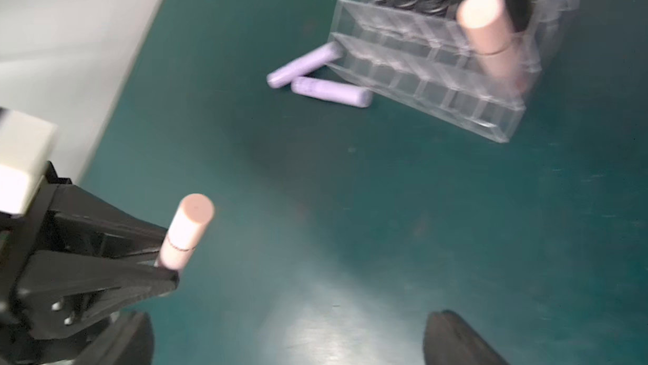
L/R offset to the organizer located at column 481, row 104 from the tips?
Right: 144 mm
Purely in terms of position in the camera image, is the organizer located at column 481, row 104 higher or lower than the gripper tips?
Higher
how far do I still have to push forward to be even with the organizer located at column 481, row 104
177 mm
